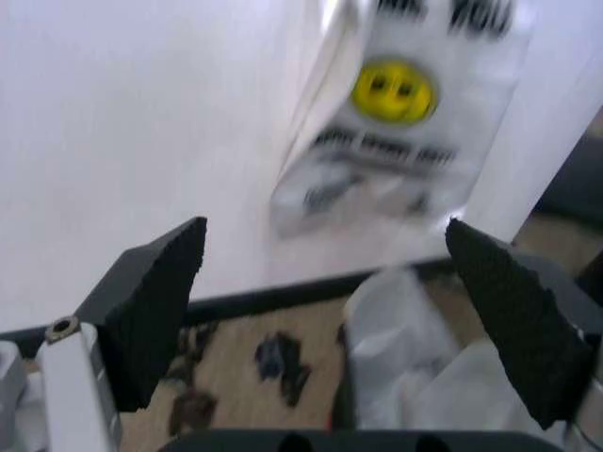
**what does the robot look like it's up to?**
probably picking up a plastic bag

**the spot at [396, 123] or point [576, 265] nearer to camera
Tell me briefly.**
The spot at [396, 123] is nearer.

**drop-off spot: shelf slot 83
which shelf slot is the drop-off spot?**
the drop-off spot is shelf slot 83.

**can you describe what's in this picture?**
a robot gripper with two dark pads is over a white surface with a smiley-face plastic bag on it, with another whitish bag and some dark items lower down past the edge.

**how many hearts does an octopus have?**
an octopus has three hearts.

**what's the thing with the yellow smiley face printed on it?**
a plastic bag

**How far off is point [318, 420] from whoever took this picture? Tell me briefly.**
Estimated at 20.1 inches.

